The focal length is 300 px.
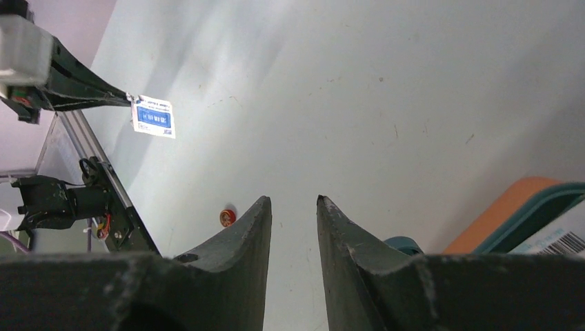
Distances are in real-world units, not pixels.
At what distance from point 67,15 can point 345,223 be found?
29.75 inches

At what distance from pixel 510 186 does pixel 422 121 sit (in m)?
0.095

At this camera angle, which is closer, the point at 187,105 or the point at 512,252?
the point at 512,252

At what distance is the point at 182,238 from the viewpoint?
0.491m

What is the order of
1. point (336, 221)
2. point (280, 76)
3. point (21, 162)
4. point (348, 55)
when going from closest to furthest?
point (336, 221)
point (348, 55)
point (280, 76)
point (21, 162)

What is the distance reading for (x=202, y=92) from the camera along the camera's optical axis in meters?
0.455

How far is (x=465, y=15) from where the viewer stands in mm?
270

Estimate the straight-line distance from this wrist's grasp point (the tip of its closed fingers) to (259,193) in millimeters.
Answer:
258

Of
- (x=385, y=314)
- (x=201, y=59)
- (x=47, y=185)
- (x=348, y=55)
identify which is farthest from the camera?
(x=47, y=185)

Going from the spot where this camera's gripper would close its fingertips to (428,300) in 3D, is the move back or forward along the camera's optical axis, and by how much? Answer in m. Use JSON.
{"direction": "back", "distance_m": 0.116}

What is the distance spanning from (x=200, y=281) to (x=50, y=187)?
611 mm

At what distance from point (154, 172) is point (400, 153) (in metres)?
0.420

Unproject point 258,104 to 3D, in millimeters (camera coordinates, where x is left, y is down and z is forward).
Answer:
(49, -84, 399)

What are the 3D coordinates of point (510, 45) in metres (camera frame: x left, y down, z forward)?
(-0.186, -0.105, 0.253)

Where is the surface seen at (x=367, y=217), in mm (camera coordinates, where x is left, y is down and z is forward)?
(-79, 56, 325)

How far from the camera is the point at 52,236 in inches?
29.93

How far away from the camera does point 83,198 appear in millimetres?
549

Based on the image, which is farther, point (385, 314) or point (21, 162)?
point (21, 162)

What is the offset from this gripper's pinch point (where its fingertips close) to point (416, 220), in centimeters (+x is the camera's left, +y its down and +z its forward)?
(-12.3, 3.7, 14.9)

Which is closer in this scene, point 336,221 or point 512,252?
point 336,221

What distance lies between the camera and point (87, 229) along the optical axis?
2.115 feet

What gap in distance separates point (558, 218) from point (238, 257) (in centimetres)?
16.1

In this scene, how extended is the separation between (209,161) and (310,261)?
0.698ft

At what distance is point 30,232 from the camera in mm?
815

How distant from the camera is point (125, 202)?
0.573 metres

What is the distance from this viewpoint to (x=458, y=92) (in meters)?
0.275

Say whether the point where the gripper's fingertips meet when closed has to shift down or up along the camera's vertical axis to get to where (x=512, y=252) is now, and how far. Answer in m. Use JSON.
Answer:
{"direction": "down", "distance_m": 0.029}
